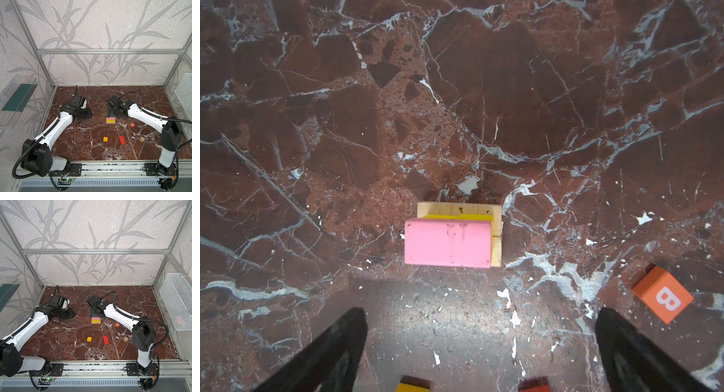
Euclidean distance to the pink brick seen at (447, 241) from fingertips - 7.0 cm
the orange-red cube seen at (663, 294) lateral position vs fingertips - right 15.3 cm
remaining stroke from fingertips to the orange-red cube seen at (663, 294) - 7.1 cm
